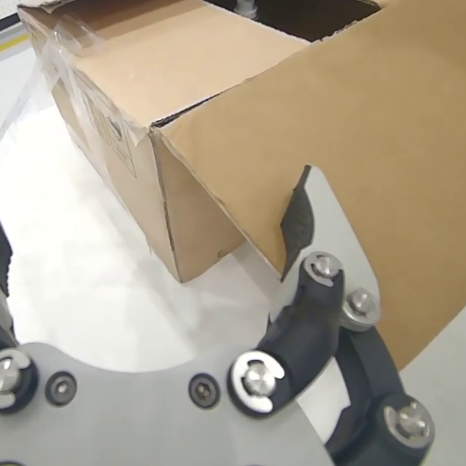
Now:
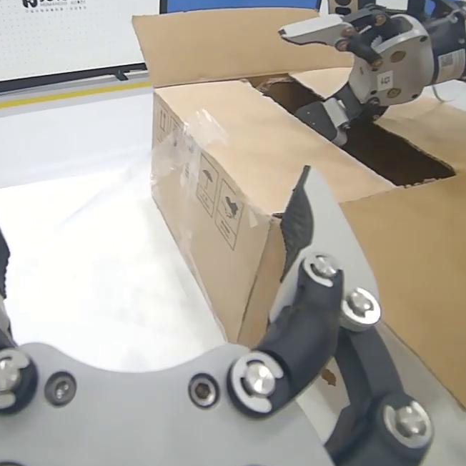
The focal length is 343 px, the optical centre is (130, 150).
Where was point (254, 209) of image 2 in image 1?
[131, 124]
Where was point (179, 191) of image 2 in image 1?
[81, 124]
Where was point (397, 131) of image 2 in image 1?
out of view
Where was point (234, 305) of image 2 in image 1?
[161, 236]
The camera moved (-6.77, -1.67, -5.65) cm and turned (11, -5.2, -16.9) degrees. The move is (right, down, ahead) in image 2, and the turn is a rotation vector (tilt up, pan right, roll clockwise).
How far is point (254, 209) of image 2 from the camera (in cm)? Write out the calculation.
In image 1: (131, 124)
Lens distortion: small
Corrected for the turn = (131, 124) rotated by (-11, 5.2, 16.9) degrees = (160, 195)
Shift in x = 160 − 254 = -94 px
Pixels from centre = 160 − 130 = 30 px
Depth = (focal length × move right − pixels from centre × move ahead) / shift = (343 × (-6.77) − 30 × (-5.65)) / (-94) = (-2322.11 − (-169.5)) / (-94) = -2152.61 / (-94) = 22.9 cm
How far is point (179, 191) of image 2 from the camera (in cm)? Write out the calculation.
In image 1: (81, 124)
Lens distortion: small
Corrected for the turn = (81, 124) rotated by (-11, 5.2, 16.9) degrees = (112, 181)
Shift in x = 112 − 179 = -67 px
Pixels from centre = 112 − 130 = -18 px
Depth = (focal length × move right − pixels from centre × move ahead) / shift = (343 × (-6.77) − (-18) × (-5.65)) / (-67) = (-2322.11 − 101.7) / (-67) = -2423.81 / (-67) = 36.2 cm
